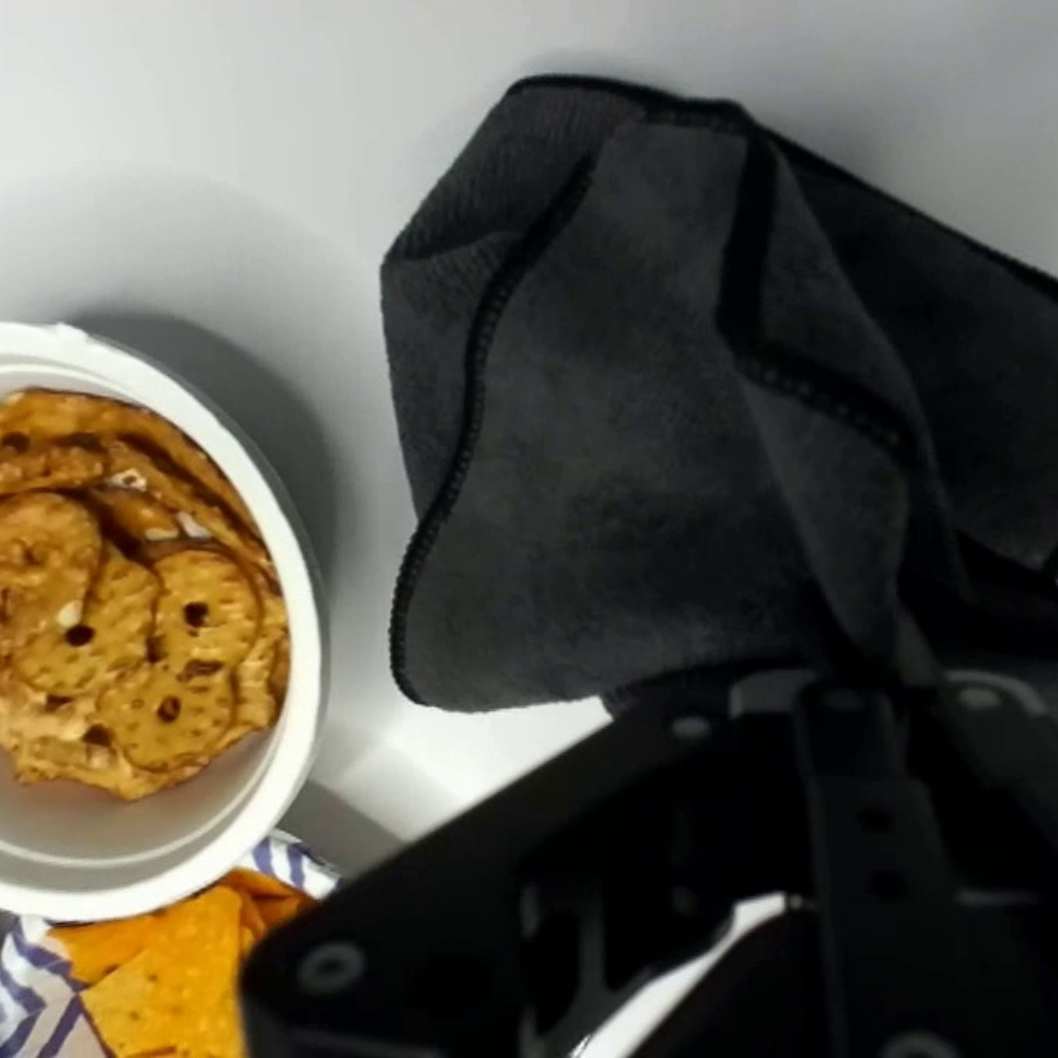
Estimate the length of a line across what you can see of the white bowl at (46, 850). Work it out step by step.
True size ≈ 15.4 cm
Edge pixels: (38, 328), (38, 914)
Size in the image = 914 − 328 = 586 px
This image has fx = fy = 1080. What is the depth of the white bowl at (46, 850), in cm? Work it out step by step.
Depth = focal length × true size ÷ size in the image = 1080 × 15.4 ÷ 586 = 28.4 cm
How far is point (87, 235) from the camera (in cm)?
31.7
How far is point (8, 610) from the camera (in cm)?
30.0
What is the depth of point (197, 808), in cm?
29.6
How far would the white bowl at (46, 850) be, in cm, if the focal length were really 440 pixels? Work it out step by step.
Depth = focal length × true size ÷ size in the image = 440 × 15.4 ÷ 586 = 11.6 cm
